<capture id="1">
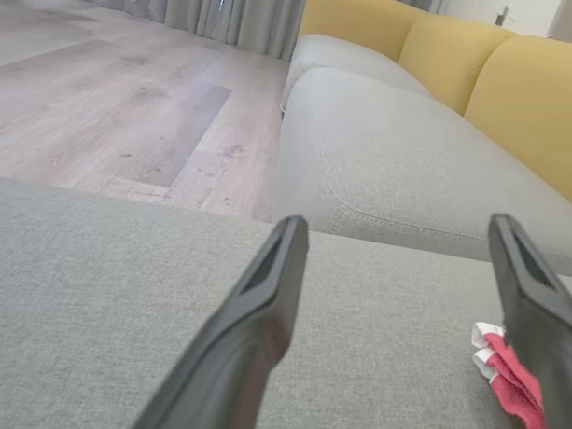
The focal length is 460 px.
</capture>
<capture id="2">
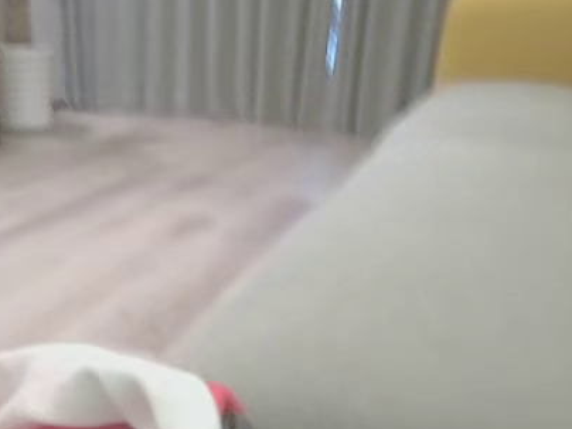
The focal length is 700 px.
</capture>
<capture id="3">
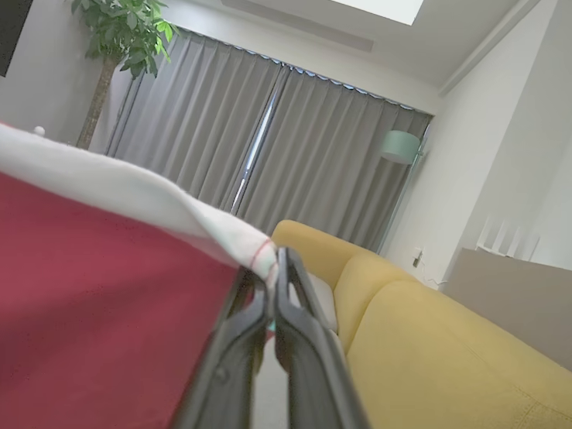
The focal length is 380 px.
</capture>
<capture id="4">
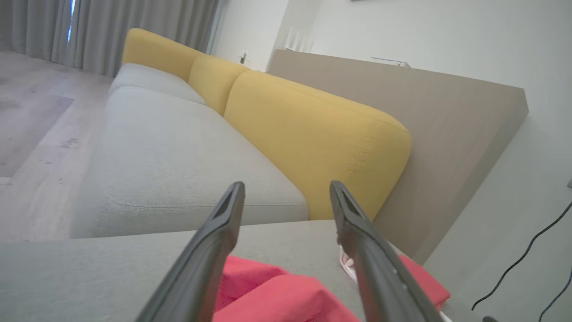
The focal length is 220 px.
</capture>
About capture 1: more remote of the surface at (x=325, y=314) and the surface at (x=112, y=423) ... The surface at (x=325, y=314)
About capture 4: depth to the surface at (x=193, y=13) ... 2781 millimeters
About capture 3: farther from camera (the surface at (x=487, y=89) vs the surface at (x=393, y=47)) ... The surface at (x=393, y=47)
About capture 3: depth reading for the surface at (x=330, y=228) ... 3688 millimeters
